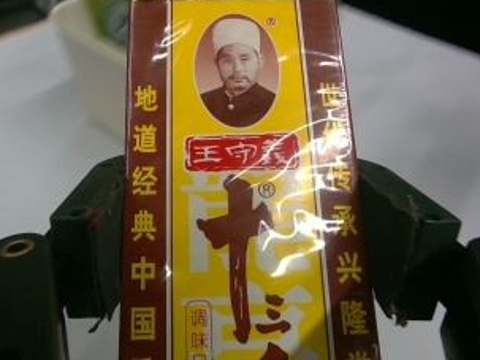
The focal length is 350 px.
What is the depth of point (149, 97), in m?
0.084
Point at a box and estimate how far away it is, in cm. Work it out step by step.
Position in the image: (246, 275)
Opposite edges: (127, 172), (357, 172)
Size in pixels = 357 - 127 = 230 px
Physical size ~ 5.3 cm
Distance = focal length * physical size / size in pixels = 350 * 5.3 / 230 = 8.1 cm
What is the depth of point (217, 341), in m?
0.071
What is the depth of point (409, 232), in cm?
6.3
